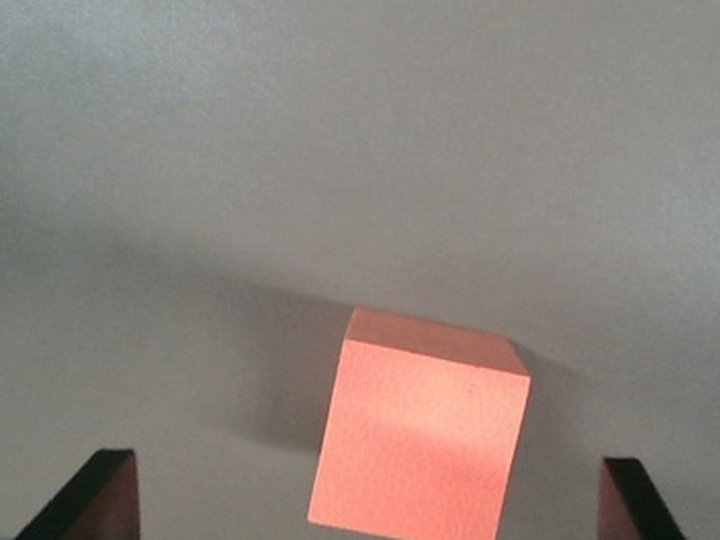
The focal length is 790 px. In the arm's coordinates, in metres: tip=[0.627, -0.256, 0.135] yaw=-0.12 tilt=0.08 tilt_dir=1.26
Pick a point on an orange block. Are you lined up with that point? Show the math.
Orange block: pixel (417, 427)
Spot straight below the gripper: (382, 397)
Error right in the image ≈ 0.010 m
Error up in the image ≈ -0.010 m
Image right, in the arm's axes = (cos(yaw), sin(yaw)) = (cos(-0.12), sin(-0.12)) = (0.993, -0.120)
Image up, in the arm's axes = (-sin(yaw), cos(yaw)) = (0.120, 0.993)
Move = error right × image right + error up × image up = 0.010 × (0.993, -0.120) + (-0.010) × (0.120, 0.993) = (0.009, -0.011) m
Goal = tip + move = (0.627, -0.256) + (0.009, -0.011) = (0.636, -0.267) m
Distance to move = √(0.009² + (-0.011)²) = 0.014 m
Lined up (within 0.02 m)? 0.014 < 0.02, so yes
